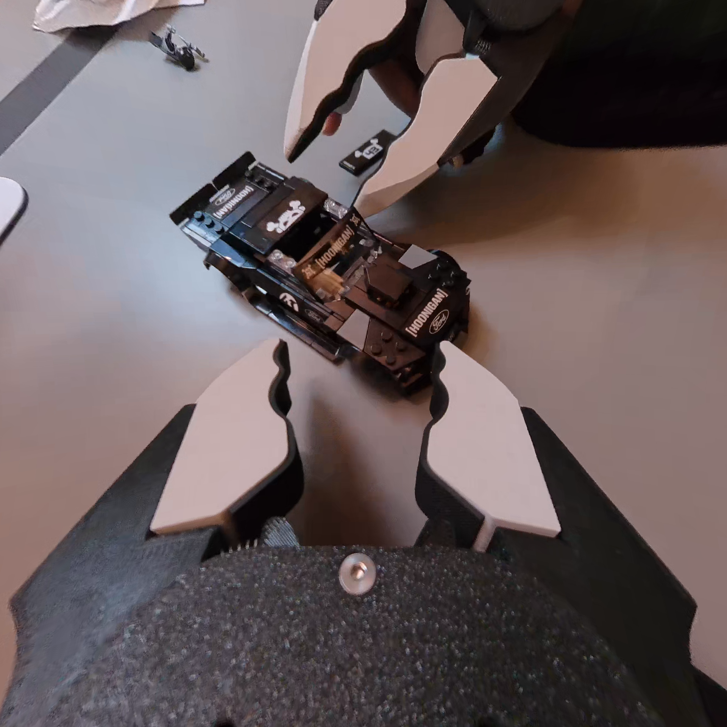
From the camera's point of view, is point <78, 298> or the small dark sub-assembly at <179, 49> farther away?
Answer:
The more distant is the small dark sub-assembly at <179, 49>.
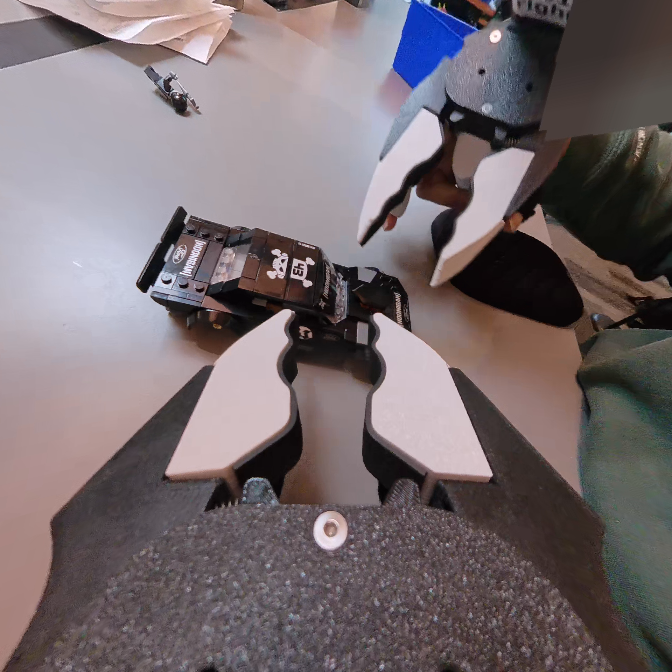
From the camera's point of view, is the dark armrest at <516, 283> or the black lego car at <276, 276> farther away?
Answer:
The more distant is the dark armrest.
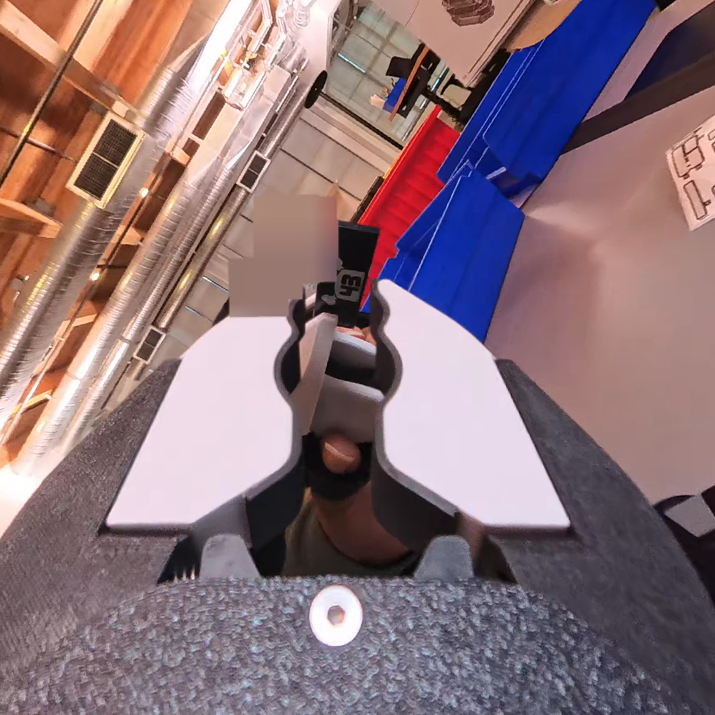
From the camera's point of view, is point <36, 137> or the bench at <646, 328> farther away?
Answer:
The more distant is point <36, 137>.
